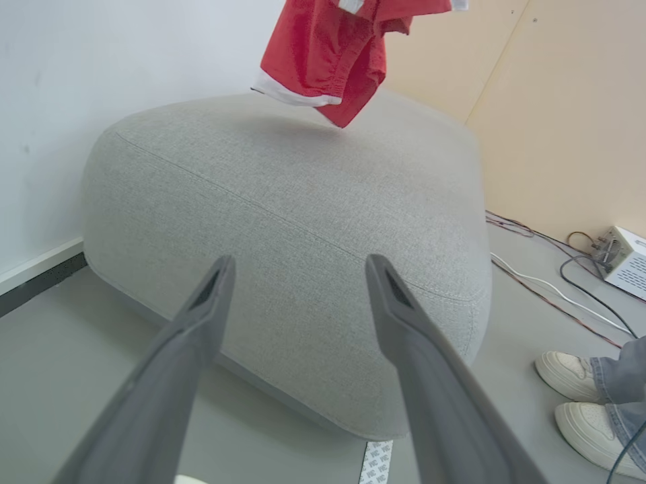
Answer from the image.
(1) For this image, determine the depth of the seat near 283,202. Measure in mm.
Solution: 375 mm
(2) What depth does the camera see the red garment near 329,46 at (mm)?
Solution: 419 mm
(3) which of pixel 545,315 and pixel 620,426 does the camera see from farther away
Solution: Pixel 545,315
(4) Is it pixel 489,147 or pixel 620,342 that's closer to the camera?
Solution: Pixel 620,342
(5) Say the depth of pixel 570,134. Measure in mm.
Solution: 1277 mm
(6) What is the depth value of pixel 279,44 (mm)?
Solution: 417 mm
(7) Can you tell how far pixel 235,207 is from the camera (mm)?
Solution: 368 mm
